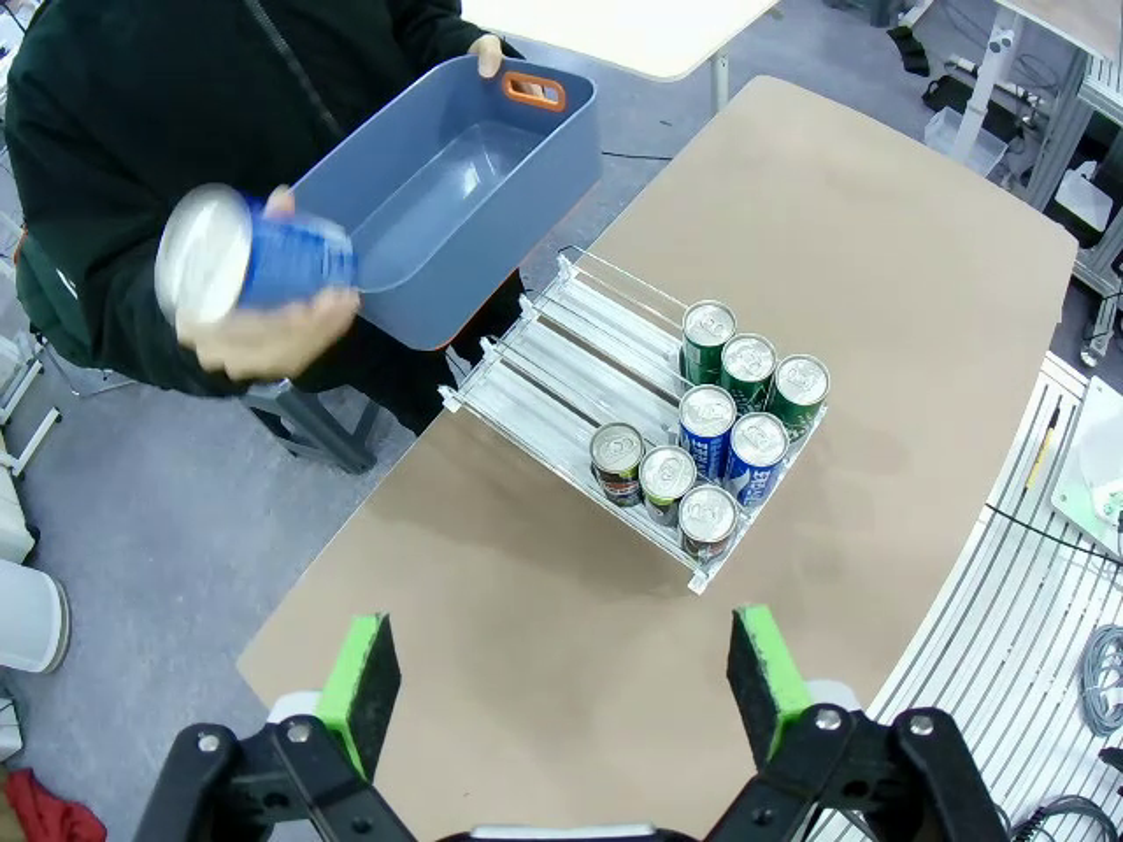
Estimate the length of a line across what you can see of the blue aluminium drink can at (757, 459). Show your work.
Real size ≈ 4.5 cm
Opposite edges: (730, 451), (779, 467)
Size in pixels = √((779 - 730)² + (467 - 451)²) = 52 px
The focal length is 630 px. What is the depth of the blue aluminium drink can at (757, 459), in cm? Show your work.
Distance = focal length · real size / size in pixels = 630 · 4.5 / 52 = 54.5 cm
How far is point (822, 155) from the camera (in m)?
0.823
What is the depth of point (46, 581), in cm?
166.7
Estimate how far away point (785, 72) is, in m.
2.152
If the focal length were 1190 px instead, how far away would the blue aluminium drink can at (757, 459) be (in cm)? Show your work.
Distance = focal length · real size / size in pixels = 1190 · 4.5 / 52 = 103.0 cm
